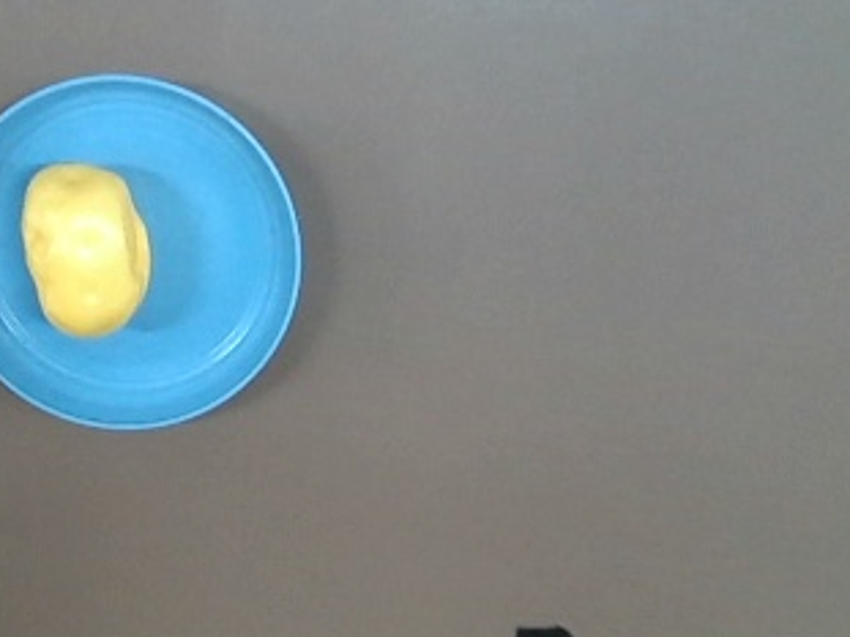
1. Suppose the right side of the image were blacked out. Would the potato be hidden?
no
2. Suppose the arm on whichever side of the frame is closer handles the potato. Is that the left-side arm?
yes
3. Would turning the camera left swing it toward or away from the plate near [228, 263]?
toward
